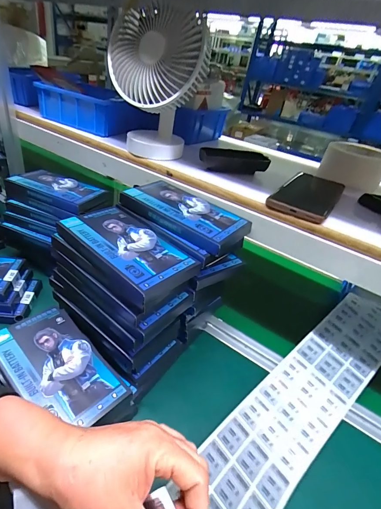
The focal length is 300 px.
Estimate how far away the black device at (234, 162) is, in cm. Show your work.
Opposite edges: (199, 158), (269, 165)
Physical size ≈ 11.7 cm
Size in pixels = √((269 − 199)² + (165 − 158)²) = 70 px
Depth = focal length × physical size / size in pixels = 300 × 11.7 / 70 = 50.1 cm
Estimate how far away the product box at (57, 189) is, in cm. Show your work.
Opposite edges: (5, 179), (111, 203)
Physical size ≈ 20.2 cm
Size in pixels = √((111 − 5)² + (203 − 179)²) = 109 px
Depth = focal length × physical size / size in pixels = 300 × 20.2 / 109 = 55.6 cm
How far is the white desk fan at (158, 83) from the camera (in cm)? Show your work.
Opposite edges: (177, 6), (129, 153)
Physical size ≈ 25.3 cm
Size in pixels = √((177 − 129)² + (153 − 6)²) = 155 px
Depth = focal length × physical size / size in pixels = 300 × 25.3 / 155 = 49.0 cm
